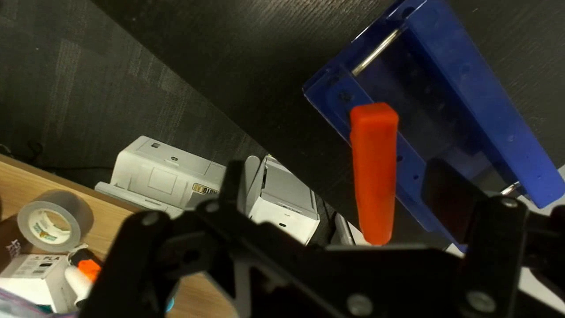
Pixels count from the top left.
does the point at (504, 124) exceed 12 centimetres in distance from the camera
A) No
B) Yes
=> B
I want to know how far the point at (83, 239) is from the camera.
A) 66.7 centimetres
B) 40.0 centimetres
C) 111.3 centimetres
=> A
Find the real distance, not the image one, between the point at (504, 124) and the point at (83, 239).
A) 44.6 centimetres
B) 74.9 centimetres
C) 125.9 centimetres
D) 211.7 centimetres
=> B
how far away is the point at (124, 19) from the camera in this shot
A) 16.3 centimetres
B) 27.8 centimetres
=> B
